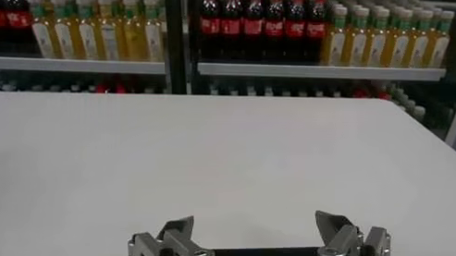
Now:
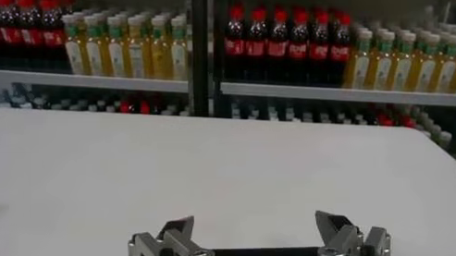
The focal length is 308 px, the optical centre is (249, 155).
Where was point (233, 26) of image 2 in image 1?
[208, 4]
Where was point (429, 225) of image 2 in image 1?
[399, 185]
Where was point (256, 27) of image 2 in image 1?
[231, 5]
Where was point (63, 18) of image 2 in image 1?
out of view
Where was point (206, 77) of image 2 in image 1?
[183, 58]
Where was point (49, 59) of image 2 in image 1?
[16, 42]
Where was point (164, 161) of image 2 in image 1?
[141, 137]
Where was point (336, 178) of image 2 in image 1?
[311, 147]
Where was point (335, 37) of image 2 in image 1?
[310, 14]
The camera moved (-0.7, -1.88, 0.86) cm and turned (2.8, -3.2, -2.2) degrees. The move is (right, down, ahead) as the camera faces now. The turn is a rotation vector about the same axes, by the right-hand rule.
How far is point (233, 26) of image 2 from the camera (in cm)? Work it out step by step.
Match in image 1: (208, 4)
Lens distortion: small
Corrected for the turn = (208, 4) rotated by (-2.8, 3.2, 2.2) degrees = (231, 22)
Shift in y = 22 - 26 = -4 px, too small to triangulate
Depth by eye ≈ 99.5 cm
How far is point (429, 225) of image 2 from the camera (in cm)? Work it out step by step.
Match in image 1: (399, 185)
Lens distortion: small
Corrected for the turn = (399, 185) rotated by (-2.8, 3.2, 2.2) degrees = (420, 208)
Shift in y = 208 - 225 = -17 px
Pixels from centre = 208 - 155 = 53 px
Depth = (focal length * move down - pixels from centre * move ahead) / shift = (308 * (-1.88) - 53 * 0.86) / (-17) = (-579.04 - 45.58) / (-17) = -624.62 / (-17) = 36.7 cm
